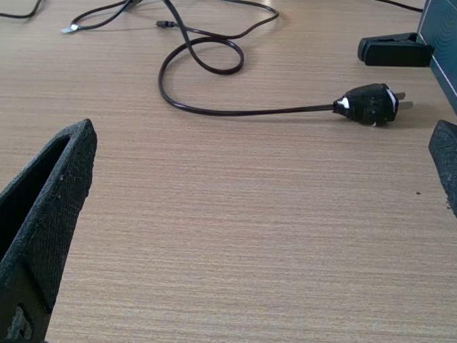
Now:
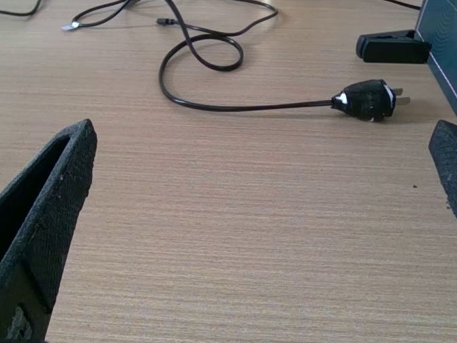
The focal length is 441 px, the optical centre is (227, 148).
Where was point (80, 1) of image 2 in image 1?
[79, 3]
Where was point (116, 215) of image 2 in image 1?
[115, 223]
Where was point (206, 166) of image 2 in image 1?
[207, 172]
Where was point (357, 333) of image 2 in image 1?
out of view
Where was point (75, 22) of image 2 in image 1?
[74, 24]
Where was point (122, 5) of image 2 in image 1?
[122, 8]
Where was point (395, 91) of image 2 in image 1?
[397, 95]
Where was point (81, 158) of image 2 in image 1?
on the gripper
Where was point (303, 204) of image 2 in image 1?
[305, 211]
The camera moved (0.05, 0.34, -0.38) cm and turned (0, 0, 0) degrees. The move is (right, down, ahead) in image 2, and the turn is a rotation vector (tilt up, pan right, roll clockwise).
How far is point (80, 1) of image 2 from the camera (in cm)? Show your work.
Same point in image 1: (79, 3)
Lens distortion: small
Corrected for the turn = (79, 3) rotated by (0, 0, 0) degrees = (79, 3)
Disparity in y = 3 - 1 = 2 px, too small to triangulate
Depth by eye ~ 49.9 cm
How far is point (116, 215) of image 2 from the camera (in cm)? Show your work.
Same point in image 1: (115, 223)
Lens distortion: small
Corrected for the turn = (115, 223) rotated by (0, 0, 0) degrees = (115, 223)
Disparity in y = 223 - 215 = 8 px, too small to triangulate
Depth by eye ~ 24.8 cm
